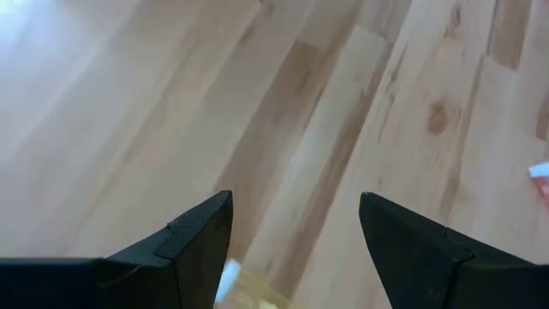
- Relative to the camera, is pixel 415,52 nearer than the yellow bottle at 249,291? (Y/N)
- N
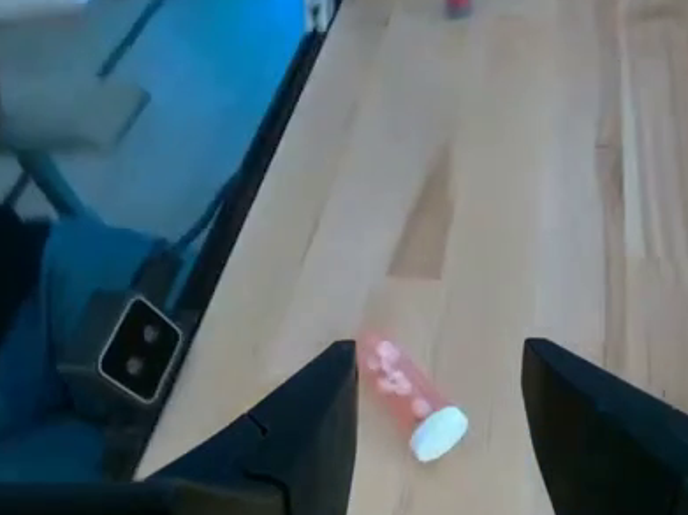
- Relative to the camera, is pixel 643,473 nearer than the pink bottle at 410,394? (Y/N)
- Y
